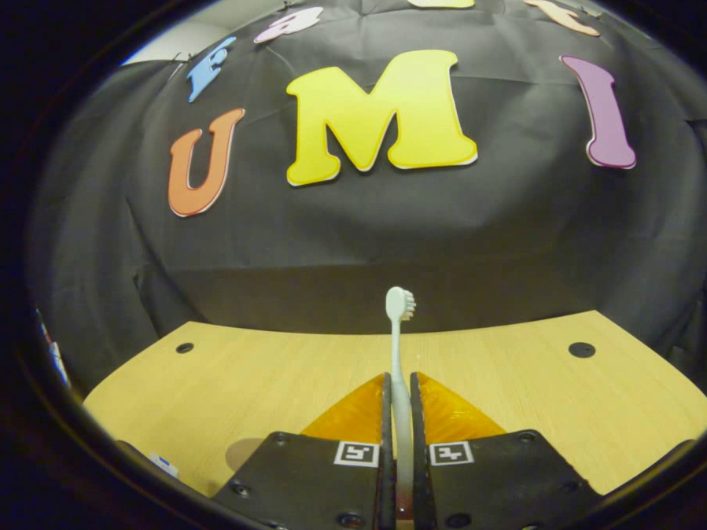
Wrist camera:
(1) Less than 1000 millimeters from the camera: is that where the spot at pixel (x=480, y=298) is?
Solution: yes
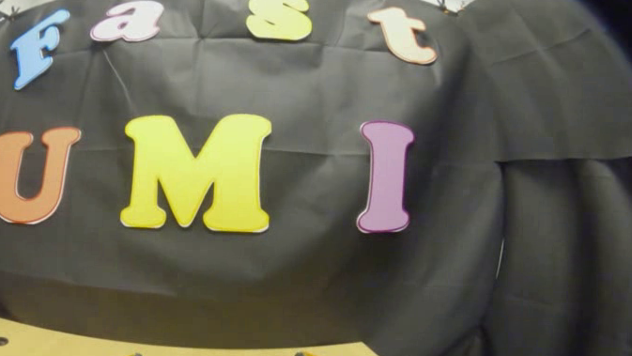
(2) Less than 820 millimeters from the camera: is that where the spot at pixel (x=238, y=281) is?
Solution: yes
